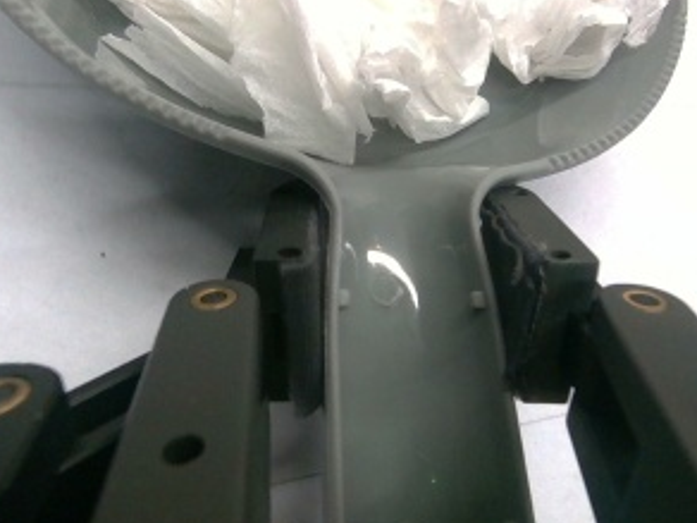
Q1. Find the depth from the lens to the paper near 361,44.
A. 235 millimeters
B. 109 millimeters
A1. B. 109 millimeters

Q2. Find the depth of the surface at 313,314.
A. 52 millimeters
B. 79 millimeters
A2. B. 79 millimeters

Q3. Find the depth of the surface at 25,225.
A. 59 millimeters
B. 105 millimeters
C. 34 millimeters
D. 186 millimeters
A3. B. 105 millimeters

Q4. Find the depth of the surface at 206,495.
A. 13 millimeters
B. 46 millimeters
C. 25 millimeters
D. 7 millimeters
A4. B. 46 millimeters

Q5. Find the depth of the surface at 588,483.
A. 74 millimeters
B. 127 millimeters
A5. A. 74 millimeters

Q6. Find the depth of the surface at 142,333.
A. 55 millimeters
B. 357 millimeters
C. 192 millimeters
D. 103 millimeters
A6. D. 103 millimeters

